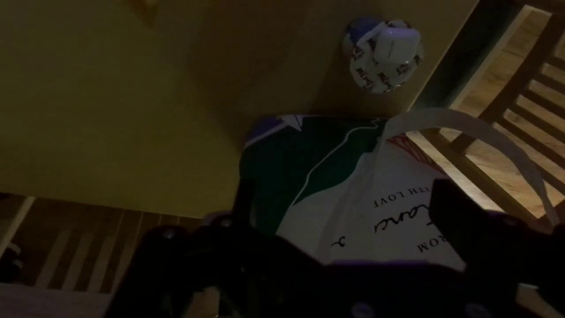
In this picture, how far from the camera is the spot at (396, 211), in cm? 35.0cm.
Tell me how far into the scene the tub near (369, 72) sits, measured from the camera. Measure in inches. 17.0in.
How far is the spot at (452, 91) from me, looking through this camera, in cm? 92.9cm.
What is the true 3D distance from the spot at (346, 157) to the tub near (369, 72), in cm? 11.9cm.
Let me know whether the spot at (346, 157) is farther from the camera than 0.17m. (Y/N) Y.
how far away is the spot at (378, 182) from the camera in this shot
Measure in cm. 37.8cm.
